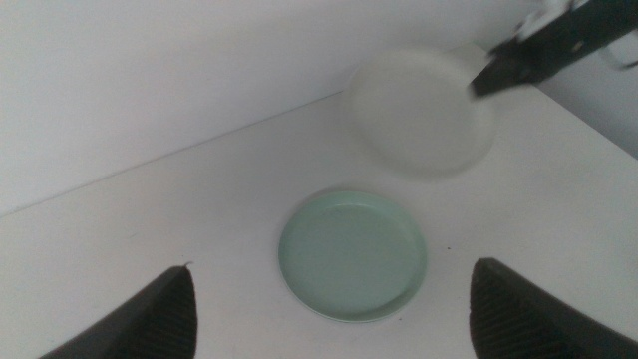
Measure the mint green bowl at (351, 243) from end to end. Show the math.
Real size ≈ 18.6 cm
Opposite edges: (278, 256), (425, 256)
Size in the image = 425 − 278 = 147 px
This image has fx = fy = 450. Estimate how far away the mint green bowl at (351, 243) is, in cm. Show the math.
Depth = focal length × real size ÷ size in the image = 450 × 18.6 ÷ 147 = 56.9 cm
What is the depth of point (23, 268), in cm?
56.6
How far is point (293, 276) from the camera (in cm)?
56.0
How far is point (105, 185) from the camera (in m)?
0.656
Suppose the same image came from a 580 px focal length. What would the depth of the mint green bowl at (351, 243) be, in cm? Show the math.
Depth = focal length × real size ÷ size in the image = 580 × 18.6 ÷ 147 = 73.4 cm
